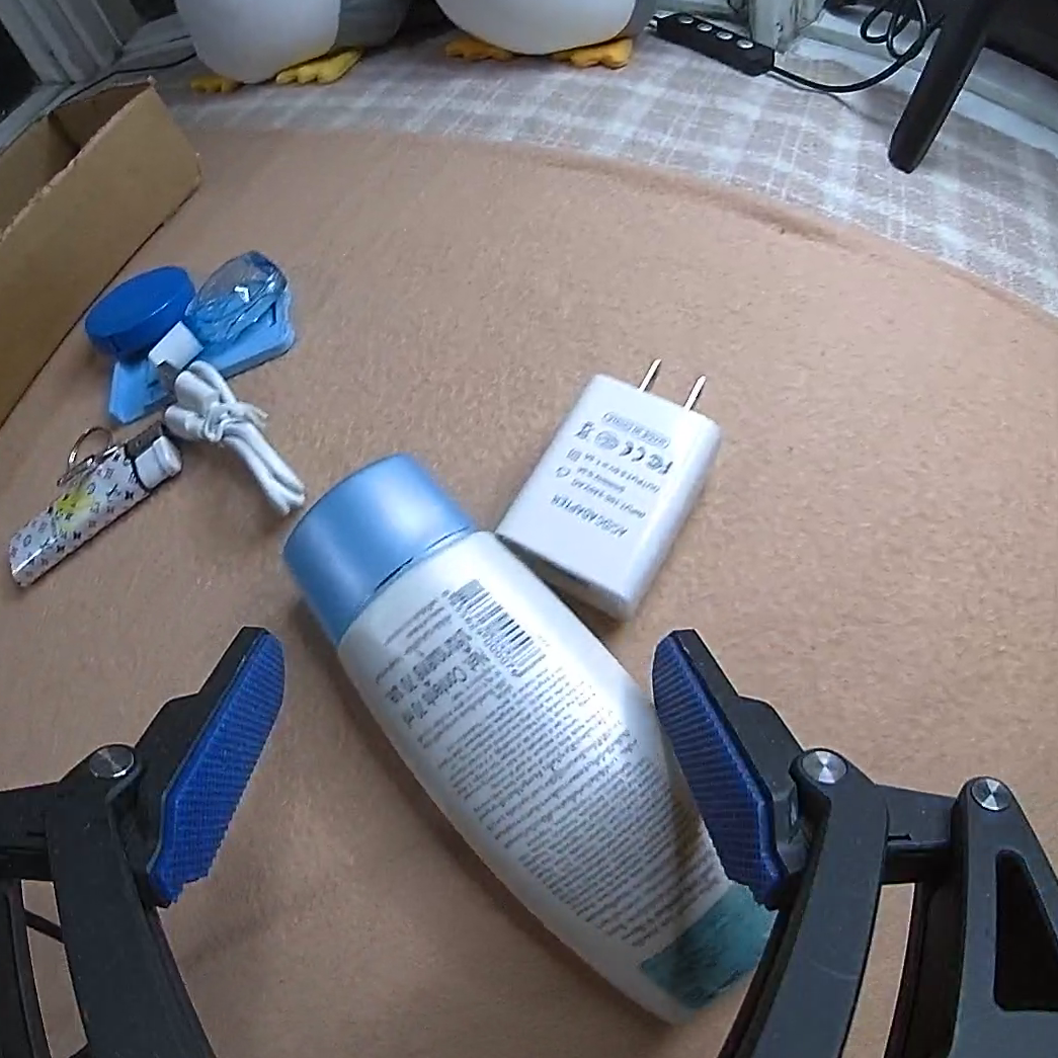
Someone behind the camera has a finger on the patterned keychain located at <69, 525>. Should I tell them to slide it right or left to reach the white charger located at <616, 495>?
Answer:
Right.
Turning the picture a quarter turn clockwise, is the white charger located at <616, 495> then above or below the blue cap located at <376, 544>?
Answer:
Below.
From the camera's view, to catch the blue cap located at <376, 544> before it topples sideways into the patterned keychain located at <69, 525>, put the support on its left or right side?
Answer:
Left.
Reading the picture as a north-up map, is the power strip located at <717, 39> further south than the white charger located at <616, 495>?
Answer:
No.
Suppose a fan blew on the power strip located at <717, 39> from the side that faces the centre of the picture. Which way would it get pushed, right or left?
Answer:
Right.
